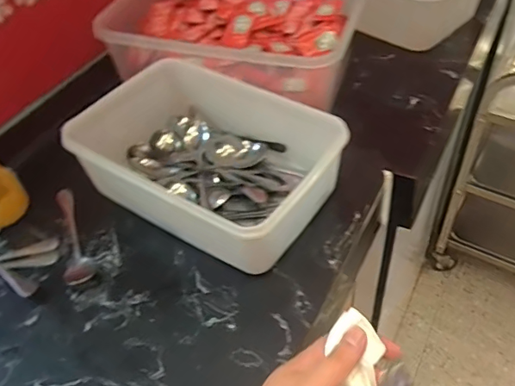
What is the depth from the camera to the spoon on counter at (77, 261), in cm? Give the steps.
Edges: (68, 189), (77, 285)
Real size across the view ~ 11.1 cm
Apparent size = sqrt((77 - 68)**2 + (285 - 189)**2) = 96 px
Focal length ~ 500 px
Distance from the camera = focal length * real size / apparent size = 500 * 11.1 / 96 = 57.8 cm
